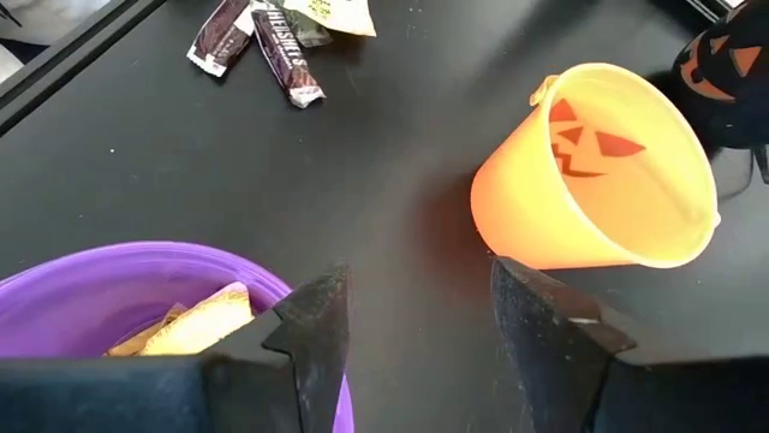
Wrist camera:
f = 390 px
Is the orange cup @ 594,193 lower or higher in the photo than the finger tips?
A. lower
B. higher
B. higher
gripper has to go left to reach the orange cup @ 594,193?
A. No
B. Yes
A. No
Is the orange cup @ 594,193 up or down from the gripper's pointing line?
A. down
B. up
A. down
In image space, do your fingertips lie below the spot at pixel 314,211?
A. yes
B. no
A. yes
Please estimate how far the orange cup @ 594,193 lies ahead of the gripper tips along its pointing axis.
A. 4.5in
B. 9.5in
B. 9.5in
